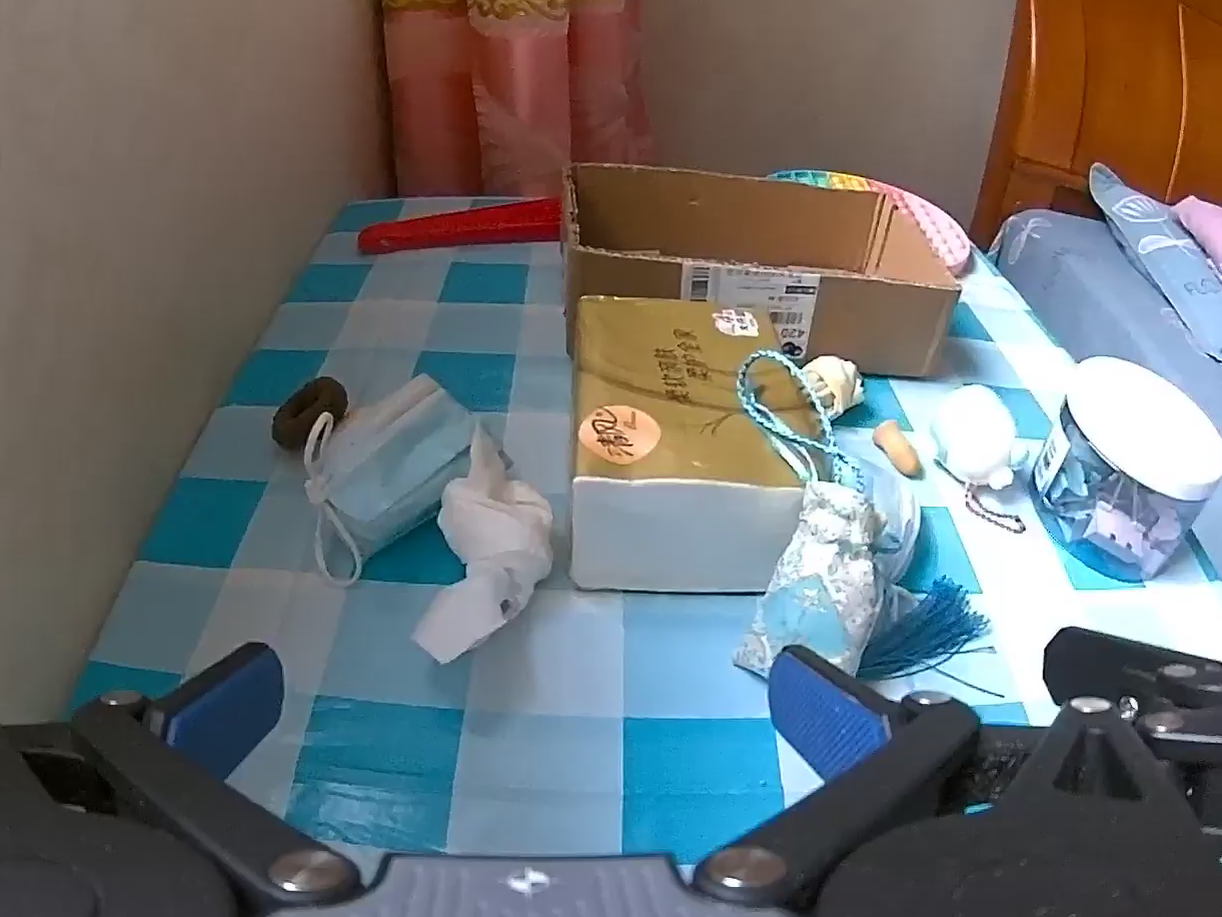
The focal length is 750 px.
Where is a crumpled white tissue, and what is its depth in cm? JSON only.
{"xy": [489, 554], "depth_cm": 28.0}
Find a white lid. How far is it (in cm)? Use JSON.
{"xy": [1131, 464], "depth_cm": 25.7}
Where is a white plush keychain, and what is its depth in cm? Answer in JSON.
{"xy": [976, 433], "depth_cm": 31.8}
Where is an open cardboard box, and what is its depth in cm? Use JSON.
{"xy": [756, 273], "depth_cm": 36.7}
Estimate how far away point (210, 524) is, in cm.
32.8
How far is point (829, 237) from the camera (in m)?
0.479
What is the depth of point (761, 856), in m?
0.061
